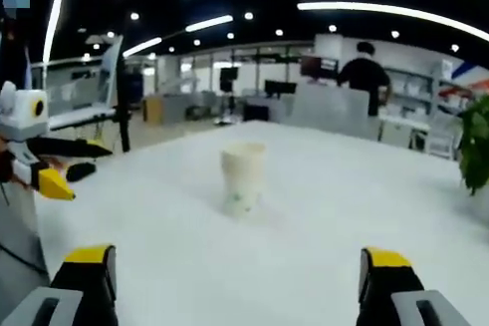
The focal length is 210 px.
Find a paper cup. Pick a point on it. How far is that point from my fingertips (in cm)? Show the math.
Where the fingertips would meet: at (252, 243), depth ≈ 12.8 cm
Paper cup: at (241, 159), depth ≈ 30.3 cm
Ahead = object depth - fingertip depth = 30.3 - 12.8 = 17.5 cm
Right of the fingertips ≈ -0.2 cm
Down from the fingertips ≈ -5.3 cm
Straight-line distance = sqrt(ahead^2 + right^2 + down^2) = sqrt(17.5^2 + (-0.2)^2 + (-5.3)^2) = 18.3 cm
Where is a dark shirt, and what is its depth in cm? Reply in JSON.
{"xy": [366, 74], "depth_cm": 185.1}
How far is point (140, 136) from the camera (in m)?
4.331
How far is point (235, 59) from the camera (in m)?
5.709
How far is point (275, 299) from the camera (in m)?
0.189
